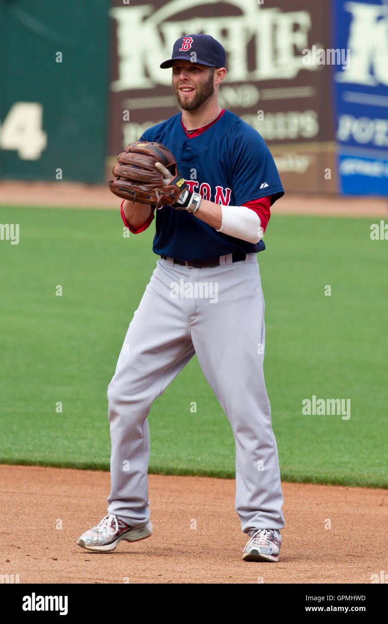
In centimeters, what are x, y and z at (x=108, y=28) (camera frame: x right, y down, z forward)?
(-210, -693, 2133)

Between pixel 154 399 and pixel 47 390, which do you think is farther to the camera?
pixel 47 390

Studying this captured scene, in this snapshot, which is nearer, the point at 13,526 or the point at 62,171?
the point at 13,526

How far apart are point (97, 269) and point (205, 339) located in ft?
31.9

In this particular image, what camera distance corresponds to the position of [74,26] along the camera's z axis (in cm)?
2142

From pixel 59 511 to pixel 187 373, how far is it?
3.55 m

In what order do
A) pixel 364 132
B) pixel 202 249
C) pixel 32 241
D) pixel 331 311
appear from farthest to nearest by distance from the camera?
1. pixel 364 132
2. pixel 32 241
3. pixel 331 311
4. pixel 202 249

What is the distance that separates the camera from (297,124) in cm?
1992

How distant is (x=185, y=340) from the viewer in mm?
3715

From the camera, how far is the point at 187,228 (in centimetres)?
363

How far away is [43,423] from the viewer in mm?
6230

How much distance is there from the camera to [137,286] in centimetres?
1202

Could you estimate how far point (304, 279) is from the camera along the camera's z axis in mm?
12773

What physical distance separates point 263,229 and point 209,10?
1855cm

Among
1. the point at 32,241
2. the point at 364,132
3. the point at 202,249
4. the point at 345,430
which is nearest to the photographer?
the point at 202,249

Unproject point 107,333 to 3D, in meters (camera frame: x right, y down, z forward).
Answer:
(-0.91, 0.23, 9.17)

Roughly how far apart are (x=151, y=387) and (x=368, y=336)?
6.12 m

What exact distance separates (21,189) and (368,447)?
57.4 feet

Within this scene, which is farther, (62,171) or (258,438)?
(62,171)

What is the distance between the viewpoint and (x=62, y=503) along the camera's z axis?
466 cm

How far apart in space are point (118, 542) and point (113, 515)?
0.13 meters

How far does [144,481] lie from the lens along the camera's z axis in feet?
12.2

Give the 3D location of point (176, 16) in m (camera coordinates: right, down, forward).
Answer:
(-0.43, -7.11, 20.98)
